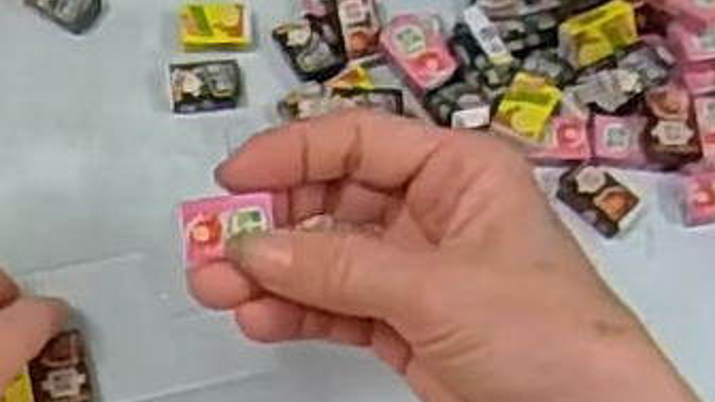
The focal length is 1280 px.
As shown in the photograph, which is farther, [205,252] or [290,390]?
[290,390]

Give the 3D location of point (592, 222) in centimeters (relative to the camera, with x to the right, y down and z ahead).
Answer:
(8.1, 0.8, 46.7)

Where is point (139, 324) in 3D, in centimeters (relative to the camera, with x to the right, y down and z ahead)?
(-7.4, 4.2, 42.8)

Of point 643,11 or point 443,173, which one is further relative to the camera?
point 643,11

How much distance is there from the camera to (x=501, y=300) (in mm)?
326

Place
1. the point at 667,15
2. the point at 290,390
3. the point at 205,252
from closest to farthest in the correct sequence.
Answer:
1. the point at 205,252
2. the point at 290,390
3. the point at 667,15

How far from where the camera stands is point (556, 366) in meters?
0.322

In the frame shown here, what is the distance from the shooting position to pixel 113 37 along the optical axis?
1.540ft

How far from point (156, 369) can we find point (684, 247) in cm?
19.0

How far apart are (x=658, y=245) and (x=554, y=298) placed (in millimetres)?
152

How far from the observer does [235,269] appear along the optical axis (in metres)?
0.351

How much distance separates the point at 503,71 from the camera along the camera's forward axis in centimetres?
47.1

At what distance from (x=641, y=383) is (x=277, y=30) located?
8.28 inches

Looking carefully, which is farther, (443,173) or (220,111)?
(220,111)

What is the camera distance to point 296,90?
0.466 m

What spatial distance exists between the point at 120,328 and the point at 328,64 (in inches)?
4.85

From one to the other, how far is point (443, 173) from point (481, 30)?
137 millimetres

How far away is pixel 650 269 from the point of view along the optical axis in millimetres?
466

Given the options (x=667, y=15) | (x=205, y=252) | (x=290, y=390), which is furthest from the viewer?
(x=667, y=15)

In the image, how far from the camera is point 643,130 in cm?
47.4

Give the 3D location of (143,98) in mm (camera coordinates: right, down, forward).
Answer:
(-78, -37, 462)

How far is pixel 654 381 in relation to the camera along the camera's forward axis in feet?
1.067

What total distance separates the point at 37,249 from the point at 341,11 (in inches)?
5.52
